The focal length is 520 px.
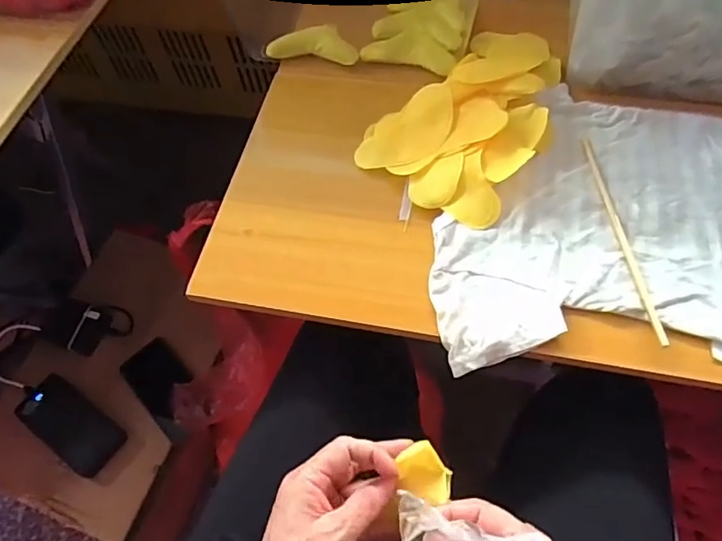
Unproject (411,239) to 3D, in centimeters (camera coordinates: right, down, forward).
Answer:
(4.7, -2.9, 49.0)

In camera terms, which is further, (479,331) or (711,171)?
(711,171)

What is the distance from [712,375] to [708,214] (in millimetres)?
159

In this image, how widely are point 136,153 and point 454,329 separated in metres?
0.914

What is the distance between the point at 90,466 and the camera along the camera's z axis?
0.716 metres

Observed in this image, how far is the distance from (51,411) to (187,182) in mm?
603

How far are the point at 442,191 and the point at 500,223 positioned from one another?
0.063 m

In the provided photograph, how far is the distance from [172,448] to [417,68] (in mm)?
595

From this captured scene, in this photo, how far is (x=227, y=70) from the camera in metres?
1.170

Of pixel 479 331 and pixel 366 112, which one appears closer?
pixel 479 331

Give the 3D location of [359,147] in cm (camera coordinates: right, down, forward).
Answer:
(-0.2, -12.9, 54.8)

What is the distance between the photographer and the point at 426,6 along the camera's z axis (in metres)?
0.630

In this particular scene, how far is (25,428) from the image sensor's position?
73.0cm

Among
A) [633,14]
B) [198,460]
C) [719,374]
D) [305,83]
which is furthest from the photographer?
[198,460]

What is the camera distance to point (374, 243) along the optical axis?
497 mm

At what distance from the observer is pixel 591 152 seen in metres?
0.525

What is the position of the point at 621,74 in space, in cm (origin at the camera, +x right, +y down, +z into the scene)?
(27.2, -20.5, 54.4)

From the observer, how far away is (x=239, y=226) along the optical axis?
0.509m

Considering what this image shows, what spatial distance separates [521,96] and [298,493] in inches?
17.00

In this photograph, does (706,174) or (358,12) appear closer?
(706,174)

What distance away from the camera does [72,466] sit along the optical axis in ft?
2.328

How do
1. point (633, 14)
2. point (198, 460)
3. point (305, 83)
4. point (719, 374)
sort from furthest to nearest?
point (198, 460)
point (305, 83)
point (633, 14)
point (719, 374)

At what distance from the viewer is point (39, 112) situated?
0.781 metres
